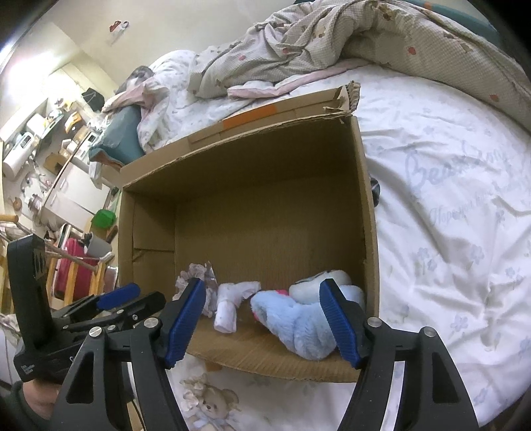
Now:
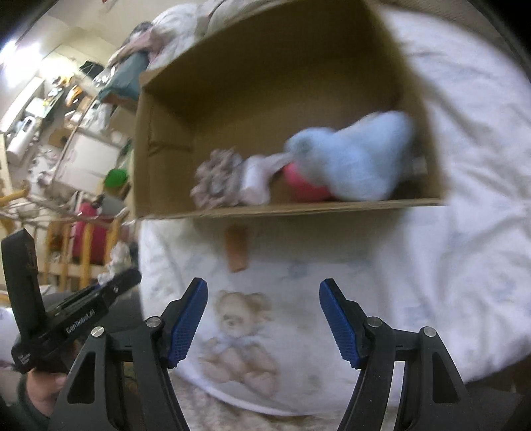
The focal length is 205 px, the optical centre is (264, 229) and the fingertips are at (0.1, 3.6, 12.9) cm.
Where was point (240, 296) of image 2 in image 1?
[216, 390]
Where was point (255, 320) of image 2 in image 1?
[227, 409]
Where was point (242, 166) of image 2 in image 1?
[216, 287]
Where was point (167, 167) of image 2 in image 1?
[149, 273]
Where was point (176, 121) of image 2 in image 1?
[157, 223]
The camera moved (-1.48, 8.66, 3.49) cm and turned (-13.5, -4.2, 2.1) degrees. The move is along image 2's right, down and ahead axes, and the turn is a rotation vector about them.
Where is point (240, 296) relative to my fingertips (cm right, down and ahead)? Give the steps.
Match in image 1: (216, 390)
Lens distortion: too large to triangulate
Estimated depth ≈ 21.6 cm
Right of the camera ≈ -2.6 cm
Down from the camera ≈ 7.4 cm
From the fingertips = (right, down, depth) − fingertips = (-2.6, 7.4, 21.6) − (0.1, 3.6, 12.9) = (-2.7, 3.8, 8.7) cm
Between the fingers? no
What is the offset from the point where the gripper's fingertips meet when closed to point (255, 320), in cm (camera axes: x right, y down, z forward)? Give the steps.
Match in image 1: (227, 409)
Lens distortion: too large to triangulate
Estimated depth ≈ 20.0 cm
Right of the camera ≈ -0.9 cm
Down from the camera ≈ 9.6 cm
From the fingertips = (right, down, depth) − fingertips = (-0.9, 9.6, 20.0) − (0.1, 3.6, 12.9) = (-1.0, 6.0, 7.1) cm
Between the fingers? no
